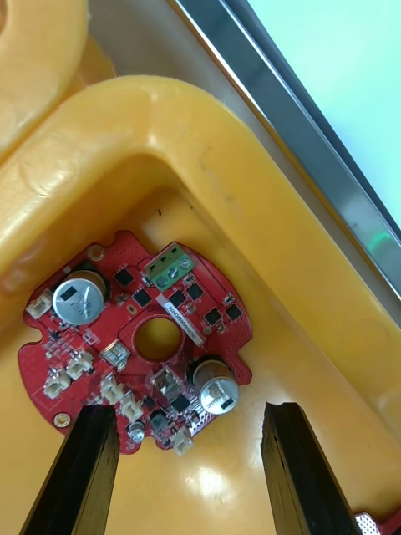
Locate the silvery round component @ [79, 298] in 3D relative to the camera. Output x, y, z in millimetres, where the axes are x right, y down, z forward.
(-38, 13, 110)
